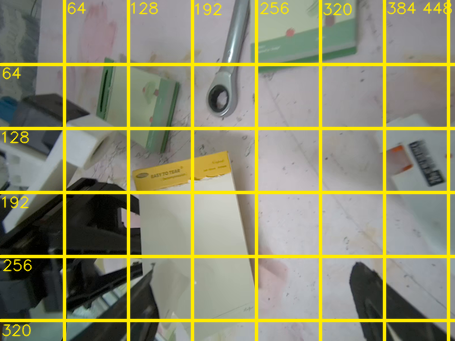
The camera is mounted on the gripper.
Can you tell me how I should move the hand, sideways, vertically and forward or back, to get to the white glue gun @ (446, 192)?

right 12.0 centimetres, up 2.0 centimetres, forward 4.0 centimetres

